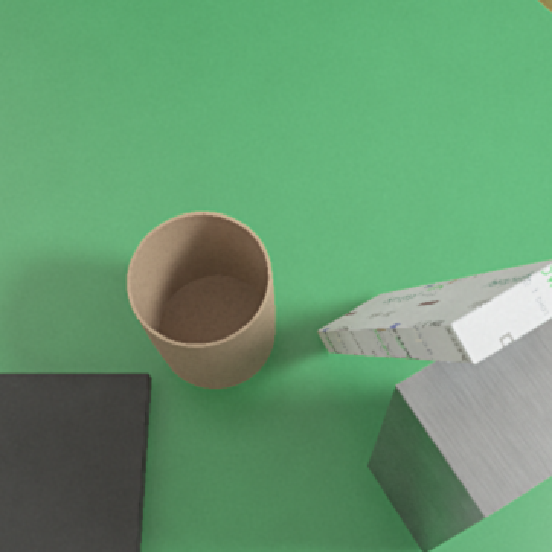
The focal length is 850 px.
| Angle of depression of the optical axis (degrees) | 68° |
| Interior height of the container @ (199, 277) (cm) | 8.5 cm |
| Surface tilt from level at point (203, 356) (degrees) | 90° |
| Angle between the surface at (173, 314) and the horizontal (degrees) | 1° |
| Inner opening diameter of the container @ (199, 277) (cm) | 7.5 cm |
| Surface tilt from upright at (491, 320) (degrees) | 69° |
